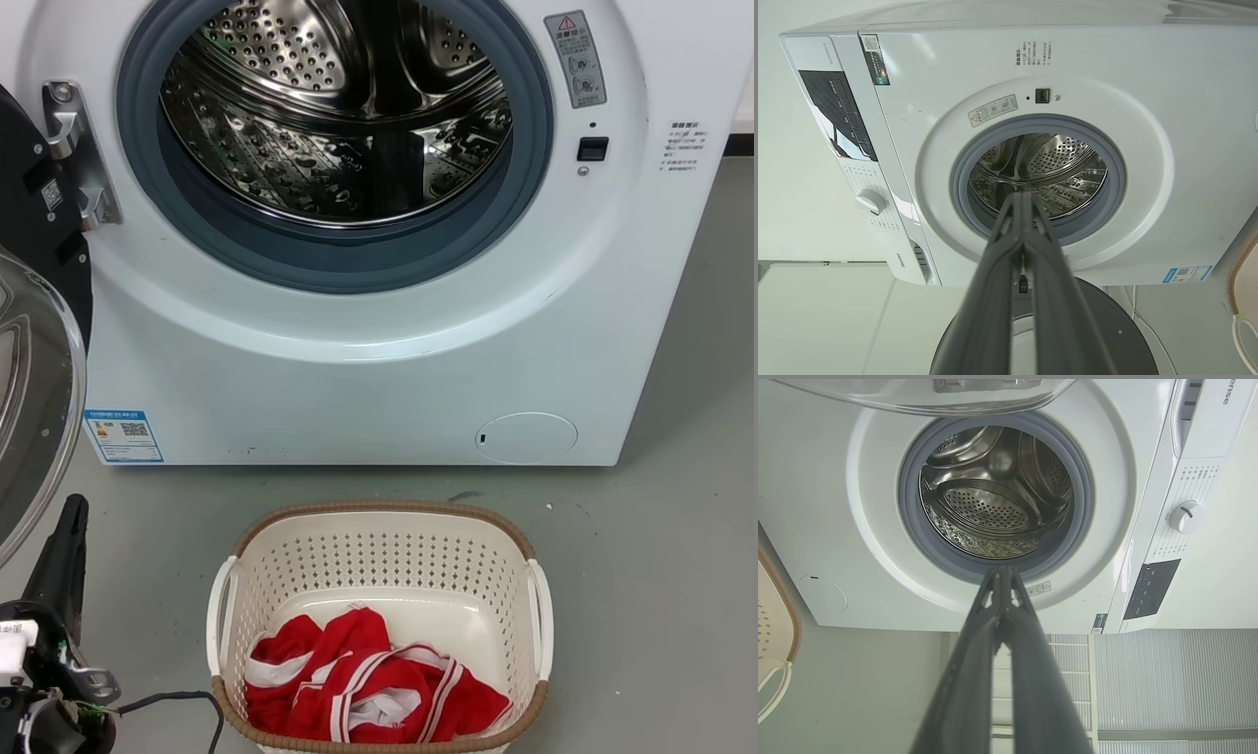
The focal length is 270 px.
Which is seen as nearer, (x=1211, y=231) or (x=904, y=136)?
(x=904, y=136)

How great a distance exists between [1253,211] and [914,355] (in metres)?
1.225

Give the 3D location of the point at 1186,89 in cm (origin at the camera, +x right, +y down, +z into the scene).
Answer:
(25.8, -14.2, 38.0)

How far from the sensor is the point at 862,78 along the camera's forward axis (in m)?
0.384

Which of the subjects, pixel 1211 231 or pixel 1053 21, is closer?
pixel 1053 21

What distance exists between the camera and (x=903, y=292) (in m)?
1.331

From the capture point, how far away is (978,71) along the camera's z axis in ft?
1.216

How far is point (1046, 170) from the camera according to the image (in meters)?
0.893

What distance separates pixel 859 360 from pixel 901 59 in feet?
4.099

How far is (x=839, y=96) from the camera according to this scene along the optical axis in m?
0.406

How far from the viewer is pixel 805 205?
131.8 centimetres

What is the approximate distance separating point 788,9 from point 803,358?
1315 millimetres

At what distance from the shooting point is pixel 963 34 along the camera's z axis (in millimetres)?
343

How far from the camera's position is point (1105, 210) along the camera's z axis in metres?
0.565

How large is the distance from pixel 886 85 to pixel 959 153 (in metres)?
0.150

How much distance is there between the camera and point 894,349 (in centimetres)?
112.6

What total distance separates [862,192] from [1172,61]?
56.0 centimetres

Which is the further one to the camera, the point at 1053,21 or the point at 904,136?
the point at 904,136

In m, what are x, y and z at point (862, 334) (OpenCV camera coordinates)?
(-0.644, 0.649, 1.205)

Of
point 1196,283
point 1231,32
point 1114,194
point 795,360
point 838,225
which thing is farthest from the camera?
point 838,225

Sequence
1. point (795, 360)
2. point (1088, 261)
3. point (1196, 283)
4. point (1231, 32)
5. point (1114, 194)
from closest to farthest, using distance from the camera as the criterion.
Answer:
point (1231, 32), point (1114, 194), point (1088, 261), point (1196, 283), point (795, 360)

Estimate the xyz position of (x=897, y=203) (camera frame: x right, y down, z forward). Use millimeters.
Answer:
(-215, 32, 537)

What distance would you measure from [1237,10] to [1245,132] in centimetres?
21.9
